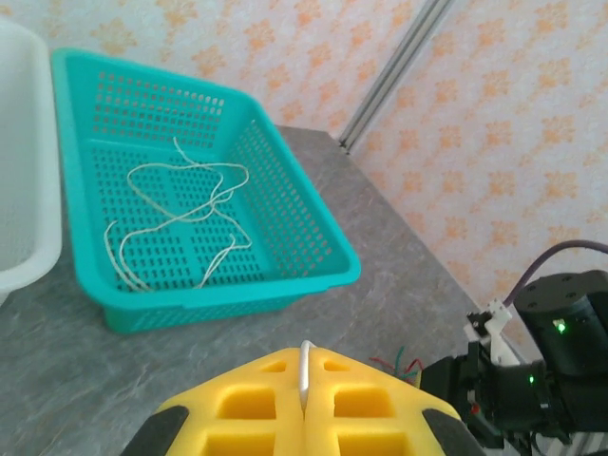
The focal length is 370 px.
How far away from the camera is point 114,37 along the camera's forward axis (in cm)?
50.2

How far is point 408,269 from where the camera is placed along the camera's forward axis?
0.634 meters

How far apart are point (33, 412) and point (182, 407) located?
0.921ft

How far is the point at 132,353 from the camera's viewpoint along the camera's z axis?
0.325m

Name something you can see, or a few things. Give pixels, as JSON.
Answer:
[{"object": "single cream-white cable", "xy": [304, 357]}]

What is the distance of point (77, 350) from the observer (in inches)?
12.06

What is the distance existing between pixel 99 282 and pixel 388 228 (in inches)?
21.53

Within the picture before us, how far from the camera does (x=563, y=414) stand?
0.957 ft

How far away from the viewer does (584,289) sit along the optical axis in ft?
0.911

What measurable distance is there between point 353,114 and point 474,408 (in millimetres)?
716

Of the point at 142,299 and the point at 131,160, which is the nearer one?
the point at 142,299

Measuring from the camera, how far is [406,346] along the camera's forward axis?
500 mm

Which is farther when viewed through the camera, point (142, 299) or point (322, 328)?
point (322, 328)

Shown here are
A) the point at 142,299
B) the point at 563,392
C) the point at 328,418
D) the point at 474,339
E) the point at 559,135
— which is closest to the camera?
the point at 328,418

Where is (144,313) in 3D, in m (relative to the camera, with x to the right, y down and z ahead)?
(-0.121, 0.067, 0.292)

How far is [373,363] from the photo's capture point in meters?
0.452

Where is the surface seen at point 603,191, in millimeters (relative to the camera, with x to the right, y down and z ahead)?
(485, -60, 590)

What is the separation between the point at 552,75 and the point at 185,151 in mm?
620
